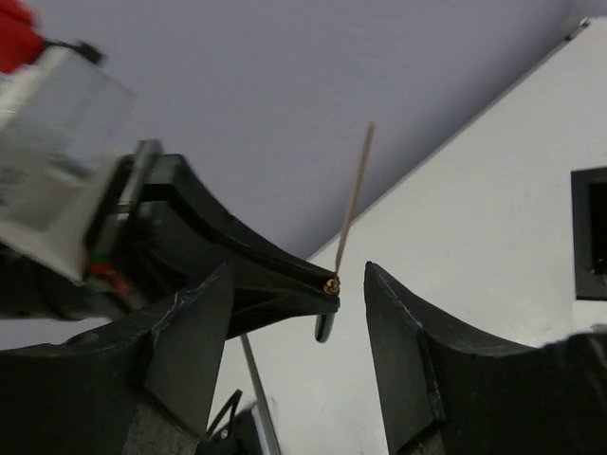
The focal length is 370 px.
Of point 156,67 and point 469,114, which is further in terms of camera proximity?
point 469,114

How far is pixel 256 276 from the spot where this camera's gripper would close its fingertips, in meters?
0.045

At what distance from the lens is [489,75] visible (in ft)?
1.931

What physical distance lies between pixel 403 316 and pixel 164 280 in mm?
109

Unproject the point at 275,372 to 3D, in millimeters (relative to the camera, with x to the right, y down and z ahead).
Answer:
(-48, 198, 503)

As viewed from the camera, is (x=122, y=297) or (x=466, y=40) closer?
(x=122, y=297)

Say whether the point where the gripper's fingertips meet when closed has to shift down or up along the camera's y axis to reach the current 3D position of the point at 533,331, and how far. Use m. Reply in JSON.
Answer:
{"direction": "down", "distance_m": 0.083}

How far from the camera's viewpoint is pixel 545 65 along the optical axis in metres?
0.541

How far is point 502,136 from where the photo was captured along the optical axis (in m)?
0.512

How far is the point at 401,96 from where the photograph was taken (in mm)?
553

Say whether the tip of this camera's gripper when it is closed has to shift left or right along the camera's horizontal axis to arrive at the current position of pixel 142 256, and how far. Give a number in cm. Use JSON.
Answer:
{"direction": "left", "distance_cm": 6.1}

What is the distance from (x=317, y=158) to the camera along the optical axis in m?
0.557

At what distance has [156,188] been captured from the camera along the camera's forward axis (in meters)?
0.158

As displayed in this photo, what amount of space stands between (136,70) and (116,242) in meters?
0.352

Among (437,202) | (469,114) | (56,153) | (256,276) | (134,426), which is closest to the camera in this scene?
(134,426)

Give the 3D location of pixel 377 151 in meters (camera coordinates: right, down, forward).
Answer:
(0.105, -0.117, 0.588)

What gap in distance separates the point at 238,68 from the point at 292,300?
1.137 ft

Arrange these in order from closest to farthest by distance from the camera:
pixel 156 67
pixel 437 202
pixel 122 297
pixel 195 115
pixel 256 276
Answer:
pixel 122 297 → pixel 256 276 → pixel 156 67 → pixel 195 115 → pixel 437 202

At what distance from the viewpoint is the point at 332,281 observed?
21.7cm

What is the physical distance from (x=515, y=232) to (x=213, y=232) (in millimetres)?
371

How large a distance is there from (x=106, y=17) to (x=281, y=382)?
0.467 meters

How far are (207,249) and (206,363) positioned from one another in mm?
68

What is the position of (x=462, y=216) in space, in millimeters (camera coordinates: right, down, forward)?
(193, -11, 476)

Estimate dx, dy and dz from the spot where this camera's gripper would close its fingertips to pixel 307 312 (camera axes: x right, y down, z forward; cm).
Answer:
(0.3, 3.2, 6.9)

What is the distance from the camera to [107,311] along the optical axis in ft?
0.515

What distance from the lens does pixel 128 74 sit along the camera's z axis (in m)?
0.412

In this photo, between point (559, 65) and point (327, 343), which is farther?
point (559, 65)
